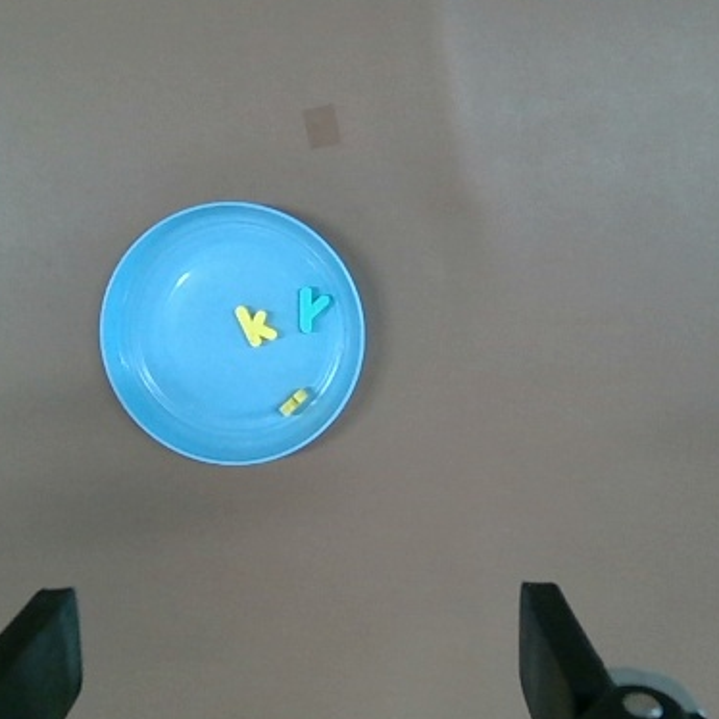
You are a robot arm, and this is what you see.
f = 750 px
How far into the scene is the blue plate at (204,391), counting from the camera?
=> 576 mm.
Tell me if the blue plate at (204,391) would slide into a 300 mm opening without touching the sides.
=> Yes.
